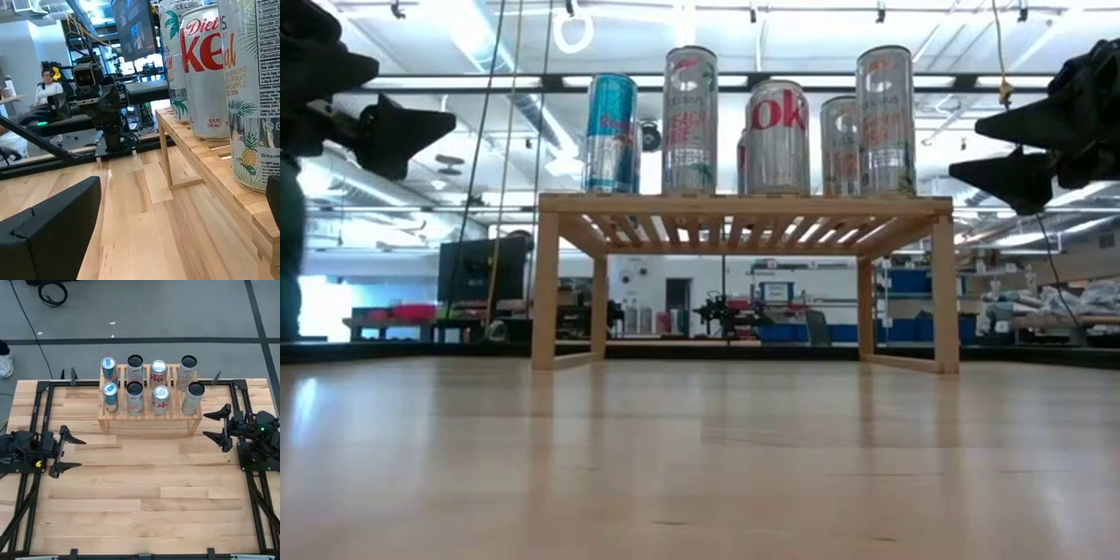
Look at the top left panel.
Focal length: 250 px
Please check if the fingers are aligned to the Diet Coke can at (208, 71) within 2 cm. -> no
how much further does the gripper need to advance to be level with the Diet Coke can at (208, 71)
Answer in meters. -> 0.137 m
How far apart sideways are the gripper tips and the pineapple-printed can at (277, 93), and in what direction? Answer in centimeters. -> 4.7 cm right
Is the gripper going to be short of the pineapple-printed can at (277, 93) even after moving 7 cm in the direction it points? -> no
